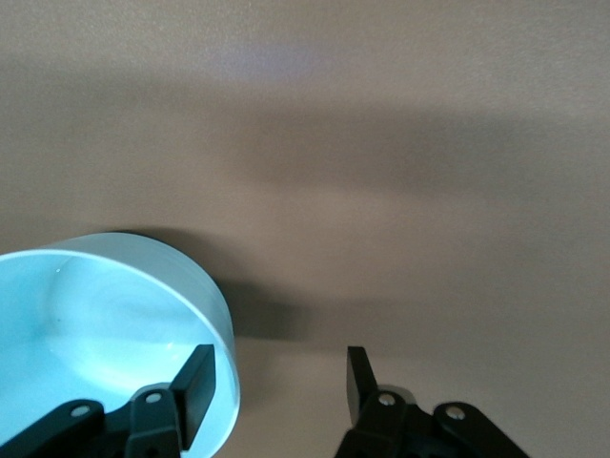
How far away does the spot at 521,194 sit from the point where this was shot (centimeters)?
16.4
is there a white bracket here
no
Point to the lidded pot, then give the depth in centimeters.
not found
Please compute the straight-line distance between the spot at 594,164 and the spot at 152,221. Report lengths in centimeters.
19.7
The blue bowl at 96,315 — depth (centimeters)?
18.0
